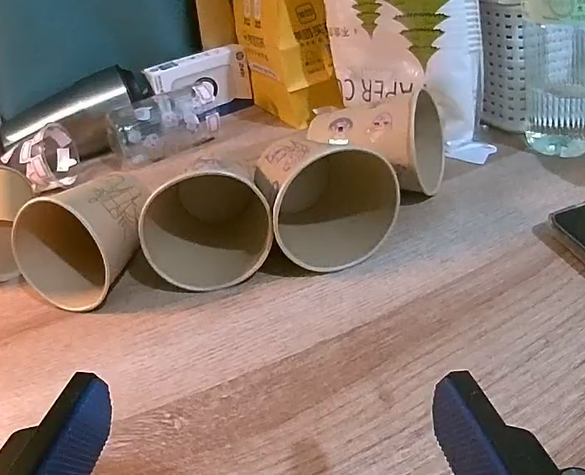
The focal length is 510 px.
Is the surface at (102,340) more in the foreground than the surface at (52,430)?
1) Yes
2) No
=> 2
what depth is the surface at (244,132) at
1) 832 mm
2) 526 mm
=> 2
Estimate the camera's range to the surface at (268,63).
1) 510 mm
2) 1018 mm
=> 1
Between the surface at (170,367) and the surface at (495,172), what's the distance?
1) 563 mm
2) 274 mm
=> 2
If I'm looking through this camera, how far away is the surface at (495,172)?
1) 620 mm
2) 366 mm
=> 2
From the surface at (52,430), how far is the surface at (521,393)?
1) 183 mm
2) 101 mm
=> 1
